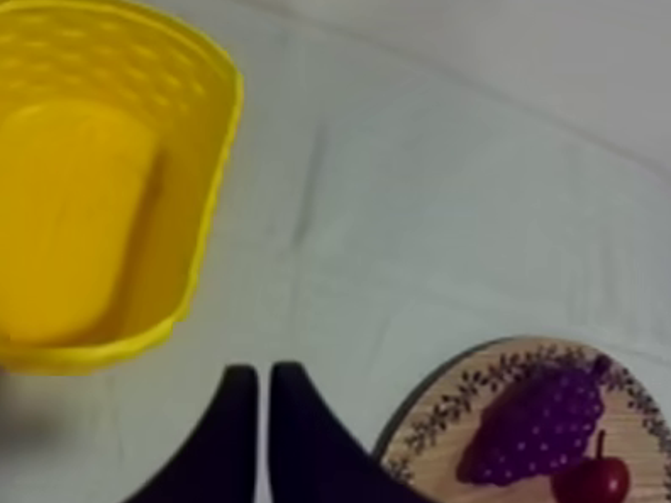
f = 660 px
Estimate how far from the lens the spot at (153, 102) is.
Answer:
roughly 447mm
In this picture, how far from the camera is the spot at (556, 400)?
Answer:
roughly 444mm
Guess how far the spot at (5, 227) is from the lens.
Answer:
roughly 409mm
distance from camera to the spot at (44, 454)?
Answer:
roughly 370mm
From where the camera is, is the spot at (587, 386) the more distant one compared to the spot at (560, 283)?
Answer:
nope
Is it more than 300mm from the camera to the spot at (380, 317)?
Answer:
yep
